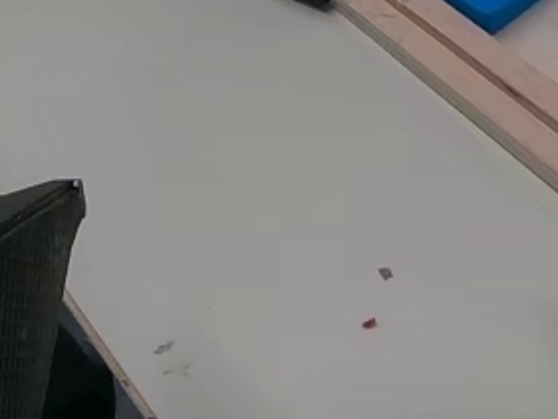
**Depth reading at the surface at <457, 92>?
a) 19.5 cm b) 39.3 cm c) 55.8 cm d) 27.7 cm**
a

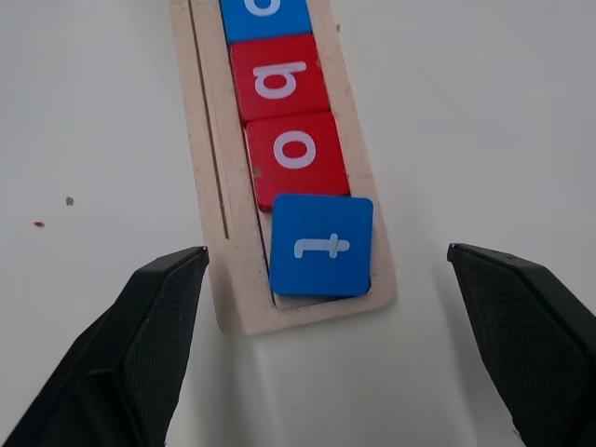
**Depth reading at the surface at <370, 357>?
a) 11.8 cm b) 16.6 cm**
a

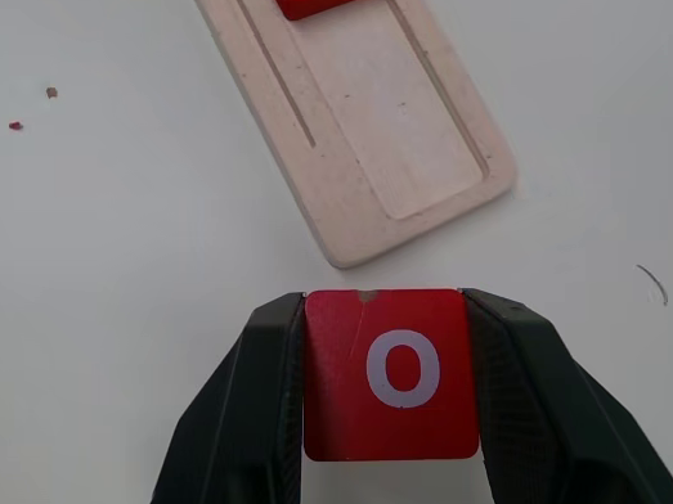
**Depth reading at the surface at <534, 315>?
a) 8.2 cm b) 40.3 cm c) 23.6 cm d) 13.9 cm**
a

